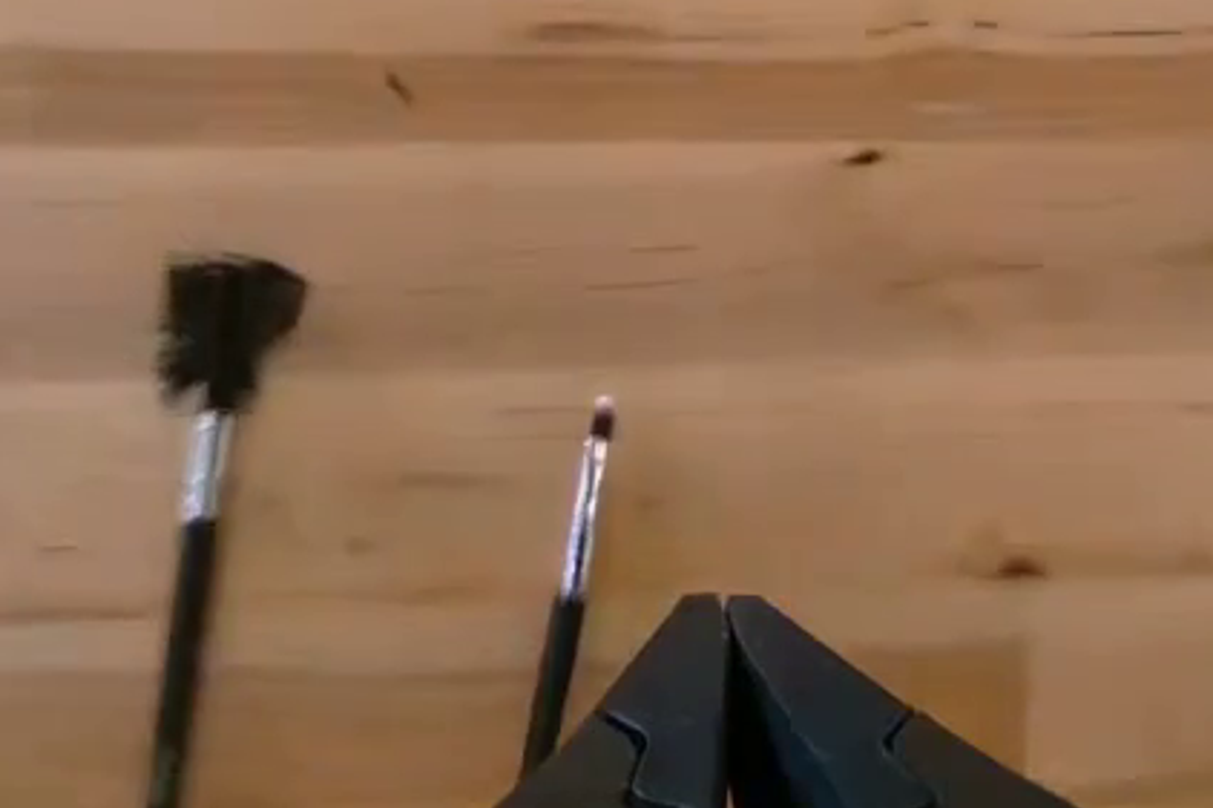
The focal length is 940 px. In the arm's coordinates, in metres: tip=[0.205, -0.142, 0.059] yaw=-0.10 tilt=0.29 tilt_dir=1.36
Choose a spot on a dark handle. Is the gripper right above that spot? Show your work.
Dark handle: pixel (179, 685)
Going straight down, the gripper lands at: (686, 536)
Gap right in the picture ≈ -0.100 m
Gap up in the picture ≈ -0.029 m
Picture right, in the arm's axes = (cos(yaw), sin(yaw)) = (cos(-0.10), sin(-0.10)) = (0.995, -0.100)
Picture up, in the arm's axes = (-sin(yaw), cos(yaw)) = (0.100, 0.995)
Move = gap right * picture right + gap up * picture up = -0.100 * (0.995, -0.100) + (-0.029) * (0.100, 0.995) = (-0.102, -0.019) m
Goal = tip + move = (0.205, -0.142) + (-0.102, -0.019) = (0.103, -0.161) m
Distance to move = sqrt((-0.102)^2 + (-0.019)^2) = 0.104 m
Lined up (within 0.02 m)? 0.104 >= 0.02, so no
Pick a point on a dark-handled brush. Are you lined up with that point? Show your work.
Dark-handled brush: pixel (237, 294)
Going straight down, the gripper lands at: (686, 536)
Gap right in the picture ≈ -0.086 m
Gap up in the picture ≈ 0.047 m
Picture right, in the arm's axes = (cos(yaw), sin(yaw)) = (cos(-0.10), sin(-0.10)) = (0.995, -0.100)
Picture up, in the arm's axes = (-sin(yaw), cos(yaw)) = (0.100, 0.995)
Move = gap right * picture right + gap up * picture up = -0.086 * (0.995, -0.100) + 0.047 * (0.100, 0.995) = (-0.081, 0.055) m
Goal = tip + move = (0.205, -0.142) + (-0.081, 0.055) = (0.124, -0.087) m
Distance to move = sqrt((-0.081)^2 + 0.055^2) = 0.098 m
Lined up (within 0.02 m)? 0.098 >= 0.02, so no
